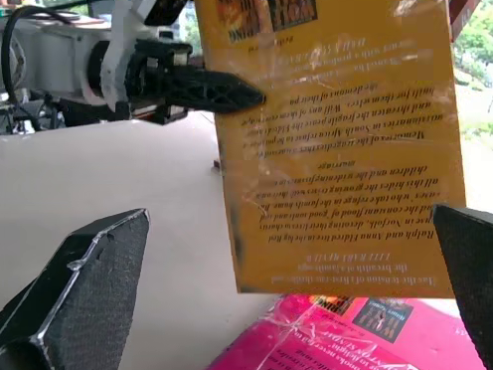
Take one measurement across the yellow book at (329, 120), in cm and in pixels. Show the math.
True size ~ 14.0 cm
Endpoints: (218, 131), (455, 109)
Apparent size = sqrt((455 - 218)**2 + (131 - 109)**2) = 238 px
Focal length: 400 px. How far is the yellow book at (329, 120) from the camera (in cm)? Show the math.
Depth = focal length * true size / apparent size = 400 * 14.0 / 238 = 23.5 cm
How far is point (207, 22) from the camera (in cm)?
25.0
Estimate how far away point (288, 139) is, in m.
0.242
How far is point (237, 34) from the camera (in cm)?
24.3
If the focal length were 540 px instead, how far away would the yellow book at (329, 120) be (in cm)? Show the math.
Depth = focal length * true size / apparent size = 540 * 14.0 / 238 = 31.8 cm
